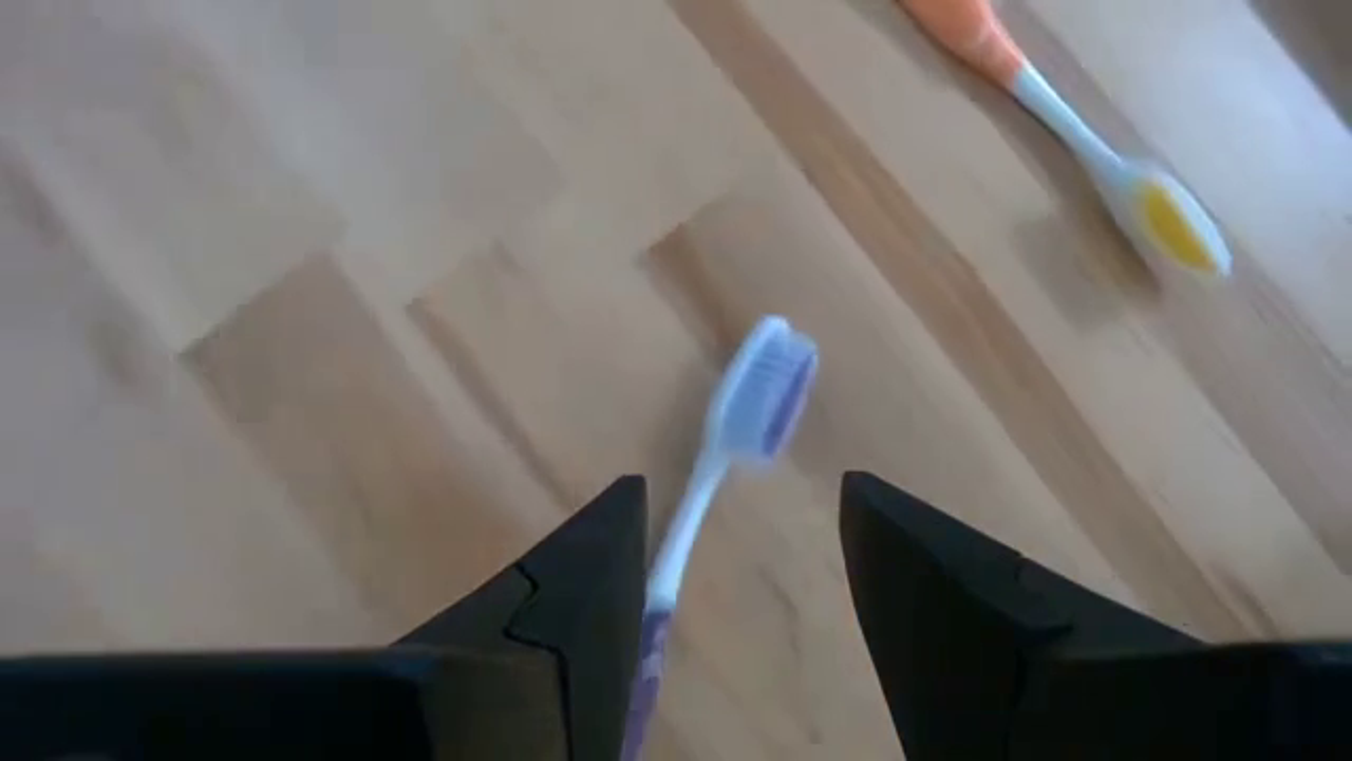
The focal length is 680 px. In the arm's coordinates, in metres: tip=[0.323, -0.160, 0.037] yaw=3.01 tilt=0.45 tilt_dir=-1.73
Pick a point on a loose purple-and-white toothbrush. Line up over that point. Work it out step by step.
Loose purple-and-white toothbrush: pixel (750, 402)
Spot straight below the gripper: (736, 481)
Error right in the image ~ 0.003 m
Error up in the image ~ 0.017 m
Image right, in the arm's axes = (cos(yaw), sin(yaw)) = (cos(3.01), sin(3.01)) = (-0.991, 0.131)
Image up, in the arm's axes = (-sin(yaw), cos(yaw)) = (-0.131, -0.991)
Move = error right * image right + error up * image up = 0.003 * (-0.991, 0.131) + 0.017 * (-0.131, -0.991) = (-0.005, -0.016) m
New position = tip + move = (0.323, -0.160) + (-0.005, -0.016) = (0.318, -0.176) m
Length of the move = sqrt((-0.005)**2 + (-0.016)**2) = 0.017 m
Already lined up (within 0.02 m)? 0.017 < 0.02, so yes
